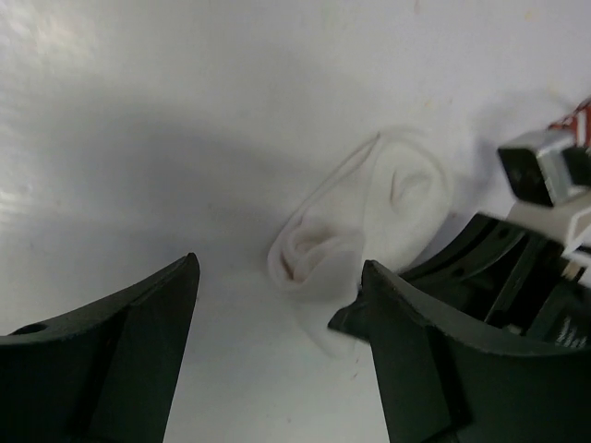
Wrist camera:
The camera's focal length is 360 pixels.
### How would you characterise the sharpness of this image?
The image is soft and somewhat blurry.

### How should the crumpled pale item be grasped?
Gently, by pinching a raised fold.

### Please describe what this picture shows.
A crumpled, soft-looking pale item lies on a light surface beside a dark object, with dark gripper fingers at the lower edge and other items at the right.

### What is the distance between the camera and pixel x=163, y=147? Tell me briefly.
Around 16.5 centimeters.

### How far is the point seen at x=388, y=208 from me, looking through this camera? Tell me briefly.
Approximately 24.2 centimeters.

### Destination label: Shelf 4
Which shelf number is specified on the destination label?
The destination label specifies shelf 4.

